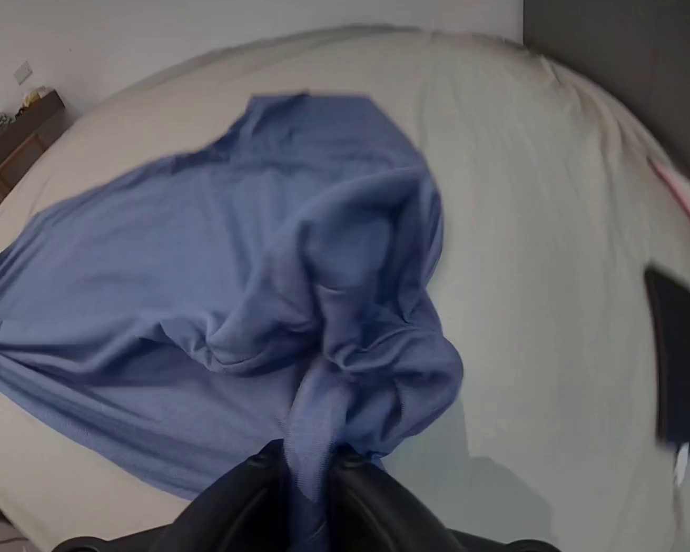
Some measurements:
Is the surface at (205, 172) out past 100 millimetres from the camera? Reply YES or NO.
YES

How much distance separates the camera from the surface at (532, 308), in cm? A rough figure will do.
Roughly 18 centimetres

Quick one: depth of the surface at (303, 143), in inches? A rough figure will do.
Roughly 12 inches

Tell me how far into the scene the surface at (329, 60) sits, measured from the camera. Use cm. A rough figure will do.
Roughly 57 centimetres

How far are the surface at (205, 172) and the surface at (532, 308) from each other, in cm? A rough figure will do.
Roughly 33 centimetres

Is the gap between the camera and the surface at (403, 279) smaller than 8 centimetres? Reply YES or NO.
NO

